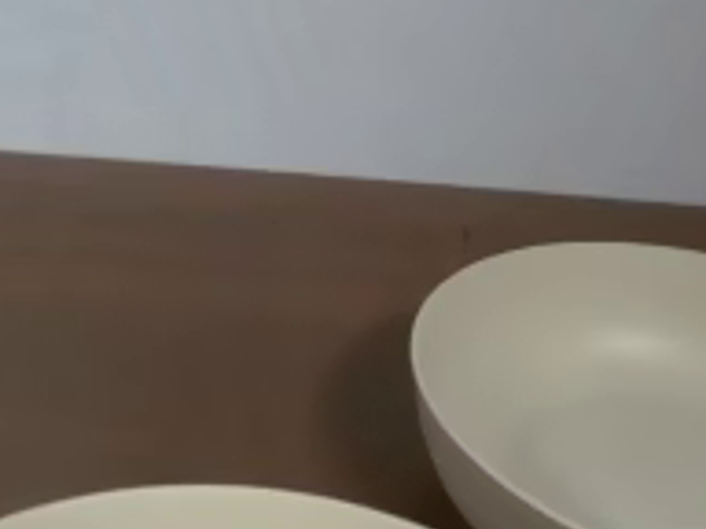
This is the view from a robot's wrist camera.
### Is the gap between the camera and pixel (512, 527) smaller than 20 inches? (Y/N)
Y

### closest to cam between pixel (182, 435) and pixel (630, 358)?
pixel (182, 435)

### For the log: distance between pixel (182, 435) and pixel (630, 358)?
roughly 7.2 inches

